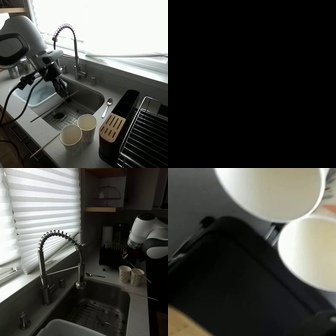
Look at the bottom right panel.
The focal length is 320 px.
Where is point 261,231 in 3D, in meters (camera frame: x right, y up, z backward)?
(0.012, 0.027, -0.421)

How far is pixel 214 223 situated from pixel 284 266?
90 mm

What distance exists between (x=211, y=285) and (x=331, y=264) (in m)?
0.114

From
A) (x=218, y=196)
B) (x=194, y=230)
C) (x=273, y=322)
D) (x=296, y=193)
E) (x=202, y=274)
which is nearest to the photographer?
(x=296, y=193)

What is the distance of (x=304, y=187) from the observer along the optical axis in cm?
25.2

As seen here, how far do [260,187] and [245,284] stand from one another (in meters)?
0.107

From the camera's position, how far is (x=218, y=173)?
25.8 cm

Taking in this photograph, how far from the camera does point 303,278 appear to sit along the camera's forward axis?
0.304 meters

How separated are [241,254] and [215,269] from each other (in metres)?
0.039

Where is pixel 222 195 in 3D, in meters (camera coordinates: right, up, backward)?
(-0.036, 0.074, -0.434)

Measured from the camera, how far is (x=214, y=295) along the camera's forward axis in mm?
307

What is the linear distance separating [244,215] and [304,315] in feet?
0.517

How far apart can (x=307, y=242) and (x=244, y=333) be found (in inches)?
4.14

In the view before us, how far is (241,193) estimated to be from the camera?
27.2cm

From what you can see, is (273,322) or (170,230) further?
(170,230)

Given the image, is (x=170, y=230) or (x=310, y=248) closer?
(x=310, y=248)

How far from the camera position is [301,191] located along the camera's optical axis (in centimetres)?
25.4

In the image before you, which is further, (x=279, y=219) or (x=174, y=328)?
(x=174, y=328)

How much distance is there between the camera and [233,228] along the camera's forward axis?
36.0 cm

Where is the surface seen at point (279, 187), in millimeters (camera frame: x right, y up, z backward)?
(23, 54, -271)

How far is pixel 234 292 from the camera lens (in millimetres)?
322

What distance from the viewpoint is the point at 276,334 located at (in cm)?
33.1

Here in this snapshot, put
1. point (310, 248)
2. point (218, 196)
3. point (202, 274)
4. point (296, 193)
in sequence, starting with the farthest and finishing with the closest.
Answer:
1. point (218, 196)
2. point (202, 274)
3. point (310, 248)
4. point (296, 193)
